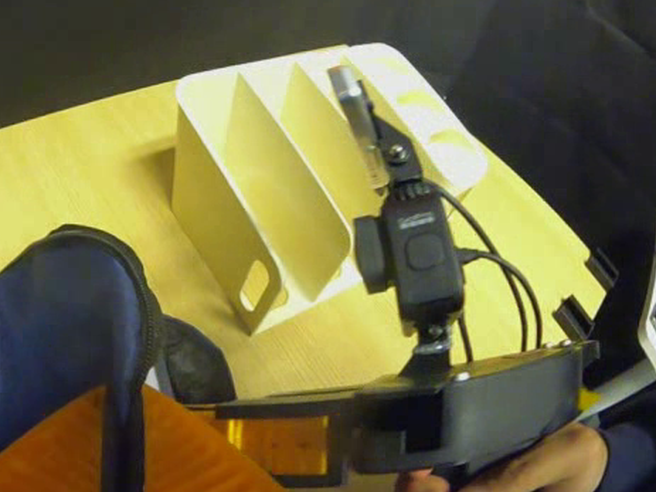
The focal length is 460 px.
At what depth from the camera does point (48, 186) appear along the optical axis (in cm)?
51.0

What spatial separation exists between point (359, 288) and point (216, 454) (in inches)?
19.18

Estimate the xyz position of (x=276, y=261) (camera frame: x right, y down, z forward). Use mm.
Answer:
(-44, 15, 397)

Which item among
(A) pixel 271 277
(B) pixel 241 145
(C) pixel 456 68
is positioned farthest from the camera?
(C) pixel 456 68

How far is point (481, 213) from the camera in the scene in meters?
0.755

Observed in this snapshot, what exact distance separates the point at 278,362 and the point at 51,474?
419mm

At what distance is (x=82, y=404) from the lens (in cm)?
11.3

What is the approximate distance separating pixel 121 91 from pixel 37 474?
2.345 ft

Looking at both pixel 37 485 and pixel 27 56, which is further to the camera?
pixel 27 56

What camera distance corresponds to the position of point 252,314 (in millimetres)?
479

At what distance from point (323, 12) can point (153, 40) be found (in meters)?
0.313

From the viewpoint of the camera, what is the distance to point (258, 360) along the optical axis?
0.484 m

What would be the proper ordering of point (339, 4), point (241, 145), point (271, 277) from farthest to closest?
point (339, 4)
point (241, 145)
point (271, 277)

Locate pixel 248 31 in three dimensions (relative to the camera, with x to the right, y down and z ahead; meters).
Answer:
(-0.106, -0.415, 0.703)

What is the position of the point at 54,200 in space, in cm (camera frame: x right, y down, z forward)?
(-34.9, -6.5, 50.3)

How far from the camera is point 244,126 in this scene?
1.658ft

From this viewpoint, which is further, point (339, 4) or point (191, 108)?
point (339, 4)

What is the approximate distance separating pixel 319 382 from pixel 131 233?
307 mm

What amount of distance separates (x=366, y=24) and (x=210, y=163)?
57.1cm

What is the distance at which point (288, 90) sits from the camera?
0.567 metres

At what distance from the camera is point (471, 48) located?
977 mm

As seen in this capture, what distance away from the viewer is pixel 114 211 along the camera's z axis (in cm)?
52.8

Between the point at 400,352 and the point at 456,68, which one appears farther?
the point at 456,68
